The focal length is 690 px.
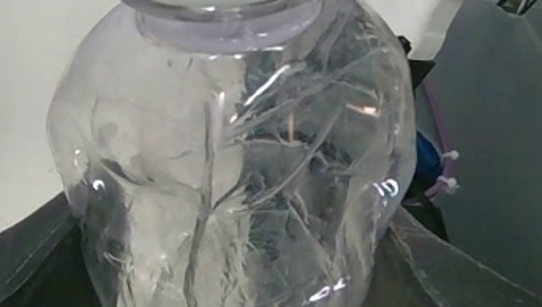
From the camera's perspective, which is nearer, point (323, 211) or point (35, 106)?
point (323, 211)

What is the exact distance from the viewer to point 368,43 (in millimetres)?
100

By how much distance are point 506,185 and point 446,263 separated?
564 millimetres

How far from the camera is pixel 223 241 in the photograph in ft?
0.311

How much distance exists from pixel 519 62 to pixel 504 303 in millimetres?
718

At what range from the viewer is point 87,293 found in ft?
0.383

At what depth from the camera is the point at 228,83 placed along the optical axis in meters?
0.087

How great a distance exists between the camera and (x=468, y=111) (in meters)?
0.679

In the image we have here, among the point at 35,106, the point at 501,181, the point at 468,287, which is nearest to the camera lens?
the point at 468,287

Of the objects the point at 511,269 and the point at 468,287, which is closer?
the point at 468,287

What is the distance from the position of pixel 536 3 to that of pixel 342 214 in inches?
32.13

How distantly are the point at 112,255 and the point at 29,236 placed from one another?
0.013 meters

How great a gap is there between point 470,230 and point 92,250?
0.516 metres

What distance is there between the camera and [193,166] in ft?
0.299

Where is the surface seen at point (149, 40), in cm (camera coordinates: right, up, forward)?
(-1.6, 1.5, 8.8)

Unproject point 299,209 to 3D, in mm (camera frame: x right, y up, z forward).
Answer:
(4, -8, 95)

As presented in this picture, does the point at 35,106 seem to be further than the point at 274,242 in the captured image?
Yes

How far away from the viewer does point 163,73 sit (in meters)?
0.088

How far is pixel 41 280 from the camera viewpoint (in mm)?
92

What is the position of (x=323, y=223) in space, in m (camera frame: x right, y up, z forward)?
(0.007, -0.010, 0.097)

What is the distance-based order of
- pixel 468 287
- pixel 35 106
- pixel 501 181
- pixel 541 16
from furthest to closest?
pixel 541 16 > pixel 501 181 > pixel 35 106 > pixel 468 287

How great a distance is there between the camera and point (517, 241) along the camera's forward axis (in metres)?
0.590
